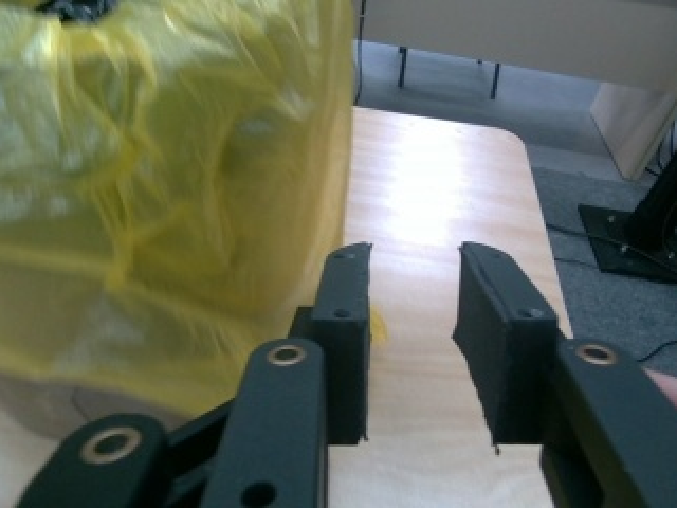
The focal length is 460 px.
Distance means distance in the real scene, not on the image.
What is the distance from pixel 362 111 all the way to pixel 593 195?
53.72 inches

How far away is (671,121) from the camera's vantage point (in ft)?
4.731

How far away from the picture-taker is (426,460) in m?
0.199

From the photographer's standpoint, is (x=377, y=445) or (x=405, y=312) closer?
(x=377, y=445)

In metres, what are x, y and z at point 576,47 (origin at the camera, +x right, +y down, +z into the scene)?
(0.737, -0.640, 1.358)

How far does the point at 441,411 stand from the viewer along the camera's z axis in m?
0.216

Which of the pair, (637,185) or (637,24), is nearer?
(637,24)

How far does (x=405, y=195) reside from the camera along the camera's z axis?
33.8 cm

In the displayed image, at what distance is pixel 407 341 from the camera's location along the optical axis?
9.61 inches

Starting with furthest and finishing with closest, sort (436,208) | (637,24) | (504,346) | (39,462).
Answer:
(637,24) > (436,208) > (39,462) > (504,346)

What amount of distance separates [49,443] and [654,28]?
167.9cm

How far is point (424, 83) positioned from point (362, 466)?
81.83 inches

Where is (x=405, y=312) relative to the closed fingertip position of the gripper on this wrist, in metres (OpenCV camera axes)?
(0.020, 0.024, 0.147)

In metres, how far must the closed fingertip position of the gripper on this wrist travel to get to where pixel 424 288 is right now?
0.165

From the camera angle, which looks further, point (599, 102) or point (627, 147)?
point (599, 102)

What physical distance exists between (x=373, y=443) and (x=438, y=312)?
0.086 meters

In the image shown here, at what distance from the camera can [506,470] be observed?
0.643 feet

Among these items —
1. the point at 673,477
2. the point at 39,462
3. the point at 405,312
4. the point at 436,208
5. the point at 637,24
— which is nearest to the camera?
the point at 673,477

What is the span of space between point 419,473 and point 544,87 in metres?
2.334

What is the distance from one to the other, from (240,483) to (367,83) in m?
2.104

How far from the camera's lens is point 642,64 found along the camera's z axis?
1350mm

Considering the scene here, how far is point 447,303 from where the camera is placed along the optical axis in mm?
265

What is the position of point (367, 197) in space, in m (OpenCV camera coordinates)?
(0.022, -0.041, 0.335)

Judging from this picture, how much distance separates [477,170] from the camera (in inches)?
14.40

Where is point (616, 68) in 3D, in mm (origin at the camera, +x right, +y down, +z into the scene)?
(880, -587, 1376)

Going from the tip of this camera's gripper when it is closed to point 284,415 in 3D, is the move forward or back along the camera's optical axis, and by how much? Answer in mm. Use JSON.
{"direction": "back", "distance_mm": 52}

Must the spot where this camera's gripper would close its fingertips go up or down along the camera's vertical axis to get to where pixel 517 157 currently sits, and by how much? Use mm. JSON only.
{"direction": "up", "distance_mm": 91}
